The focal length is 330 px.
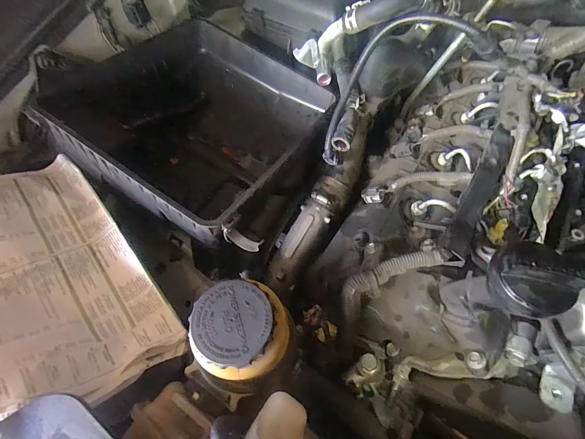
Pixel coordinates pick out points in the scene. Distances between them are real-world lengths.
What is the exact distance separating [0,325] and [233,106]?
1.459ft

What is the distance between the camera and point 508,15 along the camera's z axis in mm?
501

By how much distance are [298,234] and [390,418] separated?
0.25 m

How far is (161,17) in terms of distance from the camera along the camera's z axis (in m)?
0.59

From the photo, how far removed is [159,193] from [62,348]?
17.5 cm

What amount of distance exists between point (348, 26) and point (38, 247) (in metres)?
0.46

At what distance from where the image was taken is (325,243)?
0.48 m

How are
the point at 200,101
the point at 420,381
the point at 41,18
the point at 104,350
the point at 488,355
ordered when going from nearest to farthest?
the point at 488,355 < the point at 104,350 < the point at 420,381 < the point at 41,18 < the point at 200,101

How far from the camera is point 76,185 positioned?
1.462 ft

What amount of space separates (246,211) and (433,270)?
29.7 cm

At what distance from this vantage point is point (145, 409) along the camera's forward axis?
11.19 inches

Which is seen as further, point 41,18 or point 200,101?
point 200,101

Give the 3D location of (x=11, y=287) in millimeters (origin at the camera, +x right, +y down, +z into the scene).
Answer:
(-298, 72, 348)

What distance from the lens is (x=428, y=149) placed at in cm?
48.7

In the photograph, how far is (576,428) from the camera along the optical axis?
289 millimetres

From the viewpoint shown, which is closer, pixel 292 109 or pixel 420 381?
pixel 420 381

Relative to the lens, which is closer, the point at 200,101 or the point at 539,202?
the point at 539,202

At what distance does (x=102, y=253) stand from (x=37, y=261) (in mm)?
65

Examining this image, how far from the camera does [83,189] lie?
44.2 centimetres

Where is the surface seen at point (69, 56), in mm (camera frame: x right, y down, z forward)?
(-334, -244, 494)

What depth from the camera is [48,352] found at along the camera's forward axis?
0.30 m

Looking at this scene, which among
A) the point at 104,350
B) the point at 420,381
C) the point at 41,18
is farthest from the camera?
the point at 41,18

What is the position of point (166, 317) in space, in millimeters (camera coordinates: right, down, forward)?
(-138, 107, 360)
